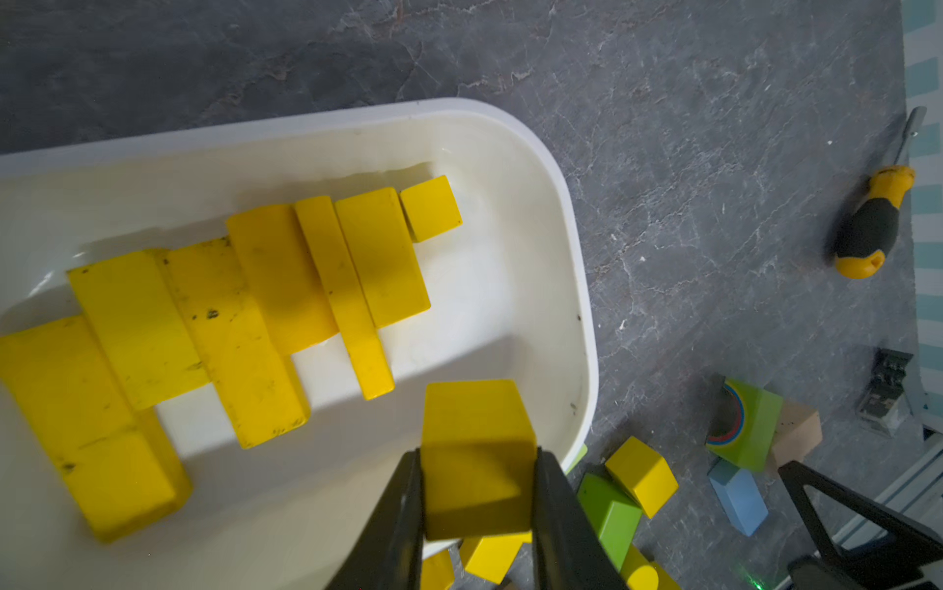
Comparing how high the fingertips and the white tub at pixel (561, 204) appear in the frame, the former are lower.
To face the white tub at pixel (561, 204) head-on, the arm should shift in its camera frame up.
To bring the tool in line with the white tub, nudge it right.
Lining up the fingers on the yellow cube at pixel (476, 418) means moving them 0.0 centimeters right and 1.4 centimeters up.
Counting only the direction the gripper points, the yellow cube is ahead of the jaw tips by 0.6 centimeters.
